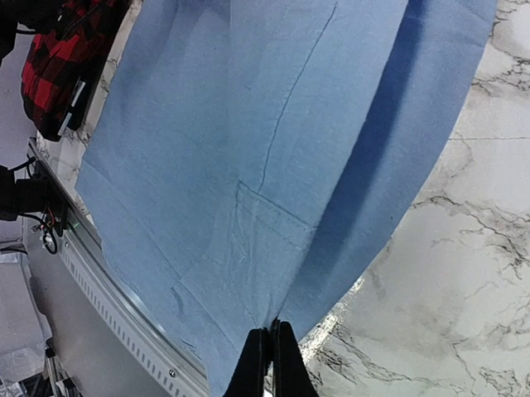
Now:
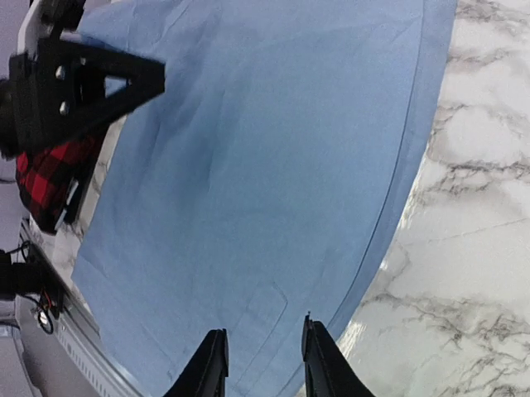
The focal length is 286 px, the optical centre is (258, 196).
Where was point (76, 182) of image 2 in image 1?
[83, 82]
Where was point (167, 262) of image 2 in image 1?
[178, 155]
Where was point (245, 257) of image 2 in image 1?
[272, 142]
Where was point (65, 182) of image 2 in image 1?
[70, 82]
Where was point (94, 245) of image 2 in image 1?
[100, 147]
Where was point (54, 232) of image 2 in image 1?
[57, 138]
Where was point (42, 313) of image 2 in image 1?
[47, 234]
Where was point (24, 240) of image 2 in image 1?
[30, 157]
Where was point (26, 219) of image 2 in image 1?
[34, 138]
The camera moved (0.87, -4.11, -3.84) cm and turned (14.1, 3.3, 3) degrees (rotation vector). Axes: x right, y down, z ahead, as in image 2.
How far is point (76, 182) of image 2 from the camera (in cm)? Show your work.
In image 1: (83, 82)
Lens distortion: too large to triangulate
Depth by eye ≈ 36.1 cm
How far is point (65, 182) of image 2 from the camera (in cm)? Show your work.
In image 1: (70, 82)
Lens distortion: too large to triangulate
Depth by eye ≈ 34.5 cm
